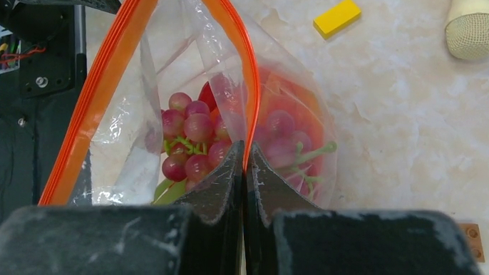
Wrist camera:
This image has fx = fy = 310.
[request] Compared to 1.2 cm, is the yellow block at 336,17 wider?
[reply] Yes
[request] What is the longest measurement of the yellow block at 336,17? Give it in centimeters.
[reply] 5.5 cm
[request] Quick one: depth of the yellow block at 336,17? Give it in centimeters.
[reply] 35.2 cm
